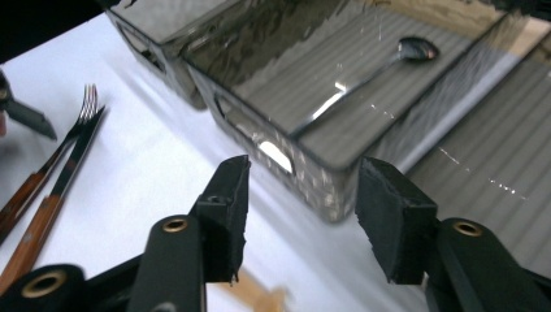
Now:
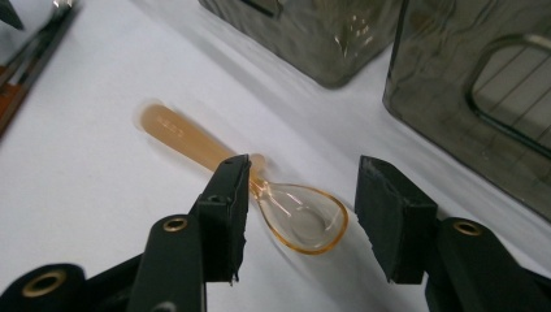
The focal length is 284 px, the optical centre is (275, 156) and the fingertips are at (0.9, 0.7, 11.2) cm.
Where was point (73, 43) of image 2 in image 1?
[102, 150]
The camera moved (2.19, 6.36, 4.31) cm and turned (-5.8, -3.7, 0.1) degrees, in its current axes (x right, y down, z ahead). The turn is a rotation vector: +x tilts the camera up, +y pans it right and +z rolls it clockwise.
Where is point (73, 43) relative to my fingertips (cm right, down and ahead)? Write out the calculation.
In image 1: (102, 150)
Lens distortion: small
Without the rotation = (102, 150) rotated by (5.8, 3.7, -0.1) degrees = (125, 122)
Shift in y = 122 − 43 = 79 px
Pixels from centre = 122 − 156 = -34 px
Depth = (focal length × move down − pixels from centre × move ahead) / shift = (284 × 6.36 − (-34) × 4.31) / 79 = (1806.24 − (-146.54)) / 79 = 1952.78 / 79 = 24.7 cm
Right of the camera ≈ -17.8 cm
Down from the camera ≈ -10.0 cm
Offset = (right, down, depth) − fingertips = (-17.8, -10.0, 24.7) − (0.9, 0.7, 11.2) = (-18.7, -10.7, 13.5) cm
Would the fingertips close on that exact spot? no
